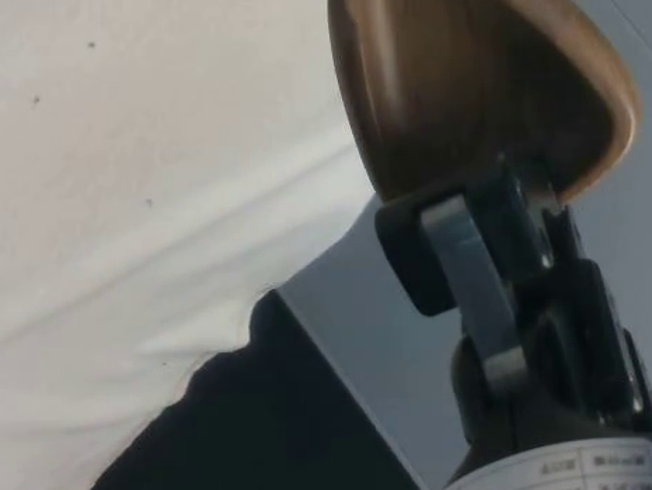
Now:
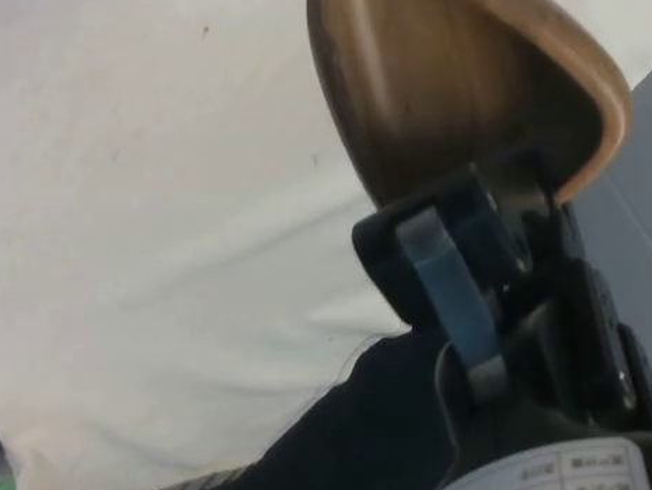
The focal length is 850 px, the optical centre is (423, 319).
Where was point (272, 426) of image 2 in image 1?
[102, 455]
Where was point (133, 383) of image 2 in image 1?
out of view
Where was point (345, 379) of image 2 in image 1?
[179, 398]
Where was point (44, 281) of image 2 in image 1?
out of view
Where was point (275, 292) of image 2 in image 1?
[107, 331]
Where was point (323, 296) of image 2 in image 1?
[157, 327]
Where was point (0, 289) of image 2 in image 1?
out of view
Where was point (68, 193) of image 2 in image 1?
out of view
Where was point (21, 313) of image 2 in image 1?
out of view
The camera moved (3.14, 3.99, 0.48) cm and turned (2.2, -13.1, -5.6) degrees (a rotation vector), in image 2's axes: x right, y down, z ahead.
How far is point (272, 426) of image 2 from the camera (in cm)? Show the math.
Match in image 1: (102, 455)
Lens distortion: small
Corrected for the turn = (102, 455) rotated by (-2.2, 13.1, 5.6) degrees = (296, 459)
Disparity in y = 459 − 426 = 33 px
Pixels from centre = 459 − 319 = 140 px
Depth = (focal length × move down − pixels from centre × move ahead) ÷ disparity = (850 × 3.99 − 140 × 0.48) ÷ 33 = (3391.5 − 67.2) ÷ 33 = 3324.3 ÷ 33 = 100.7 cm
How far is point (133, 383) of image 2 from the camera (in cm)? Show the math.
Match in image 1: out of view, so can't triangulate
Estimated depth ≈ 69.3 cm
